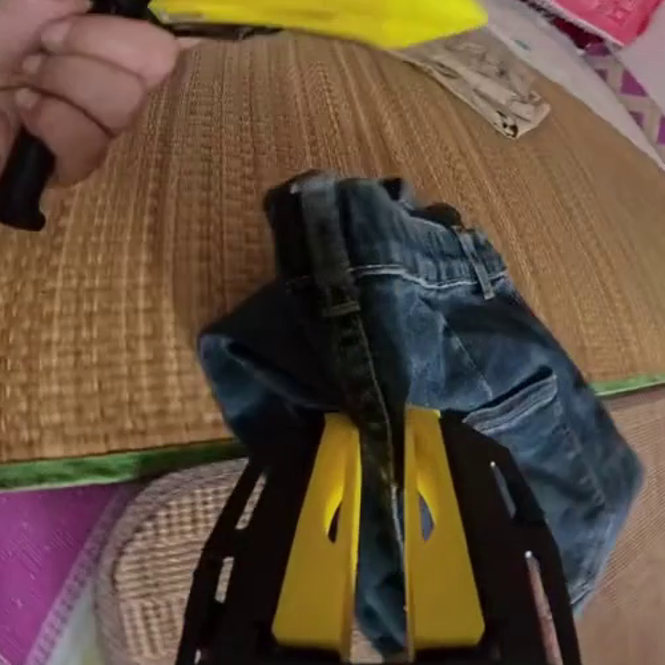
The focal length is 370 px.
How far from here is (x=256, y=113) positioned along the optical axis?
0.83 metres

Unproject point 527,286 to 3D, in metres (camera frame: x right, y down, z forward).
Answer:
(0.495, -0.136, 0.900)

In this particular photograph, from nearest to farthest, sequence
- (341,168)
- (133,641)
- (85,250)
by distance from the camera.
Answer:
1. (133,641)
2. (85,250)
3. (341,168)

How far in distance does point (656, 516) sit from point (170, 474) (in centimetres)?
134.6

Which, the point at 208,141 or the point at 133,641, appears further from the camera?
the point at 208,141

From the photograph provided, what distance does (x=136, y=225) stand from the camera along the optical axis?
0.64m

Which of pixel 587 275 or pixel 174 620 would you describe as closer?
pixel 174 620

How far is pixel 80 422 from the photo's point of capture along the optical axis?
1.628ft

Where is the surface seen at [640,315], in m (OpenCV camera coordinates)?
(1.107, -0.118, 1.098)

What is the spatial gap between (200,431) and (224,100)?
29.72 inches

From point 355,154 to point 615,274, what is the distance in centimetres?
99.0

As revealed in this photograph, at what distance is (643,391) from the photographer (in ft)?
3.17

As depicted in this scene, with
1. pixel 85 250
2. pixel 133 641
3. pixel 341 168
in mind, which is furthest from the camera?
pixel 341 168

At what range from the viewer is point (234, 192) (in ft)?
2.38

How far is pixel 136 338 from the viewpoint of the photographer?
0.57 metres

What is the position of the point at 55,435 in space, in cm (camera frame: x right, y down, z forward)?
(-42.1, 12.8, 47.4)

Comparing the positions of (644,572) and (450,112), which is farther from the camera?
(450,112)

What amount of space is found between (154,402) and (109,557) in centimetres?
25.1

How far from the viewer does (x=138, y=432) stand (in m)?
0.52

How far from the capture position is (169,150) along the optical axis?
721 mm

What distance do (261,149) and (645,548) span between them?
1.49 metres

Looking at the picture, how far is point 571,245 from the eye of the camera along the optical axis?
3.482 ft

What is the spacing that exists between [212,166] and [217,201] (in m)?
0.09
